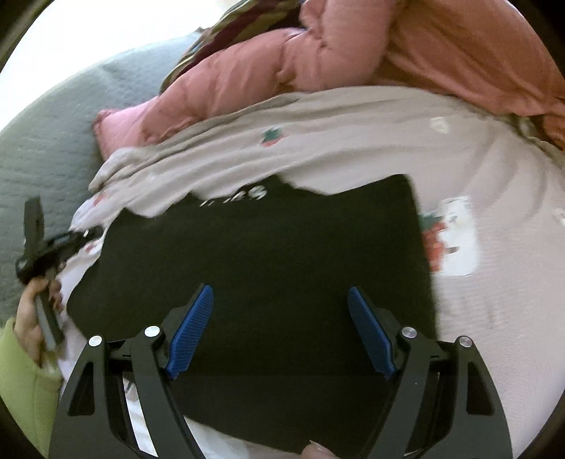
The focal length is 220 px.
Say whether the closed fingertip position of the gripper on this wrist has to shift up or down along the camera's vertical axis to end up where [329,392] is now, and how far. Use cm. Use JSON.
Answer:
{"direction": "down", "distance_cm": 5.8}

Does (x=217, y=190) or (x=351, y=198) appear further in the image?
(x=217, y=190)

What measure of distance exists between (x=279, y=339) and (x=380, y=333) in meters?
0.076

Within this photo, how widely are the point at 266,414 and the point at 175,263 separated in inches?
6.61

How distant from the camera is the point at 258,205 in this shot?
235 mm

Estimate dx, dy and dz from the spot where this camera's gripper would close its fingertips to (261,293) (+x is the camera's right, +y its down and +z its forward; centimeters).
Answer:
(-1.6, 1.0, 3.0)

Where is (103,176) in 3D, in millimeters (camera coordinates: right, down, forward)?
(-581, -184, 516)

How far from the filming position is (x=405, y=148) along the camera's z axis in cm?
23.2

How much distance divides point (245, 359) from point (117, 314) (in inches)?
6.82

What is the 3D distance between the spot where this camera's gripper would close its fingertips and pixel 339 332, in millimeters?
45

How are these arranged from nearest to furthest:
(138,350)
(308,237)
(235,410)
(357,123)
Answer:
1. (138,350)
2. (235,410)
3. (308,237)
4. (357,123)

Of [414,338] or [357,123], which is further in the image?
[357,123]

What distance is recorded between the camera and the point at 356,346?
4.53 inches

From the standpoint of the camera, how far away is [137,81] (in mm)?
696

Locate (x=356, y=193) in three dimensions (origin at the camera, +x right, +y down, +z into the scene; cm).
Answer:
(7.5, -3.8, 20.1)

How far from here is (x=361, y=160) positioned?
0.784 feet

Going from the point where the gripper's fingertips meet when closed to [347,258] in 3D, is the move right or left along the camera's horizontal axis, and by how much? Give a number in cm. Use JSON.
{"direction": "right", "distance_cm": 4.9}

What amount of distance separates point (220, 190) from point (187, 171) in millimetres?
117

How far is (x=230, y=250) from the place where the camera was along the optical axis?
19.6 centimetres

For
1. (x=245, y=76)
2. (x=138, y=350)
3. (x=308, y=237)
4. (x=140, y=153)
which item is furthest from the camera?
(x=140, y=153)

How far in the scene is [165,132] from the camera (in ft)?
1.512

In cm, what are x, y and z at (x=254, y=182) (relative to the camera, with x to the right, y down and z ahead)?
(-3.2, -6.3, 26.4)

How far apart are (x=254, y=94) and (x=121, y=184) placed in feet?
1.447

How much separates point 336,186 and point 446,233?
4.91 inches

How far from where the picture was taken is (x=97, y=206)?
46.2cm

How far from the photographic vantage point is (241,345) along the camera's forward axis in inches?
5.34

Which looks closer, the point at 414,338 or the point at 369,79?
the point at 414,338
